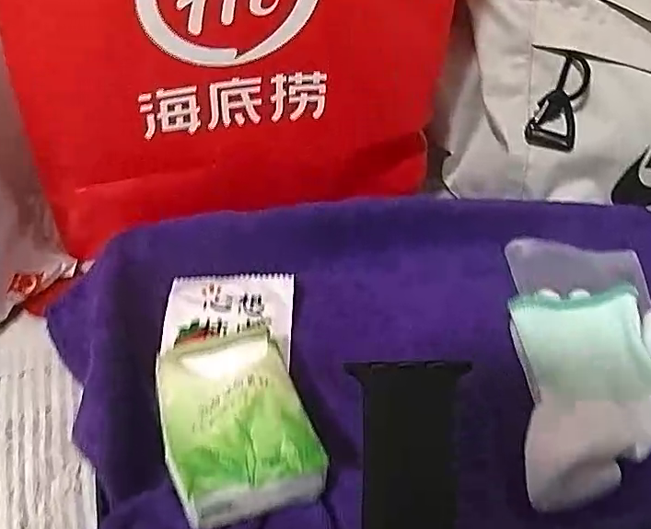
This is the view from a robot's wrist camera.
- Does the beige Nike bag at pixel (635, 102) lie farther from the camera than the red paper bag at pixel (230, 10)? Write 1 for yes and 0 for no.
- 1
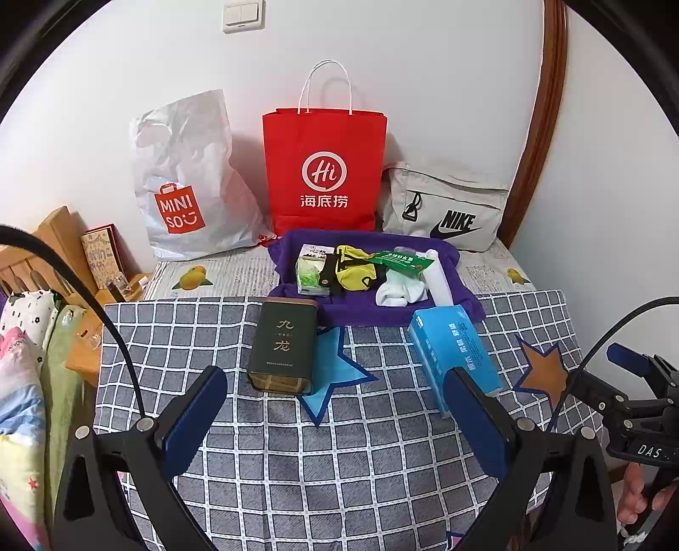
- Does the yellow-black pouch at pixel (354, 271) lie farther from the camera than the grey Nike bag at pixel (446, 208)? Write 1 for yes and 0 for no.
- 0
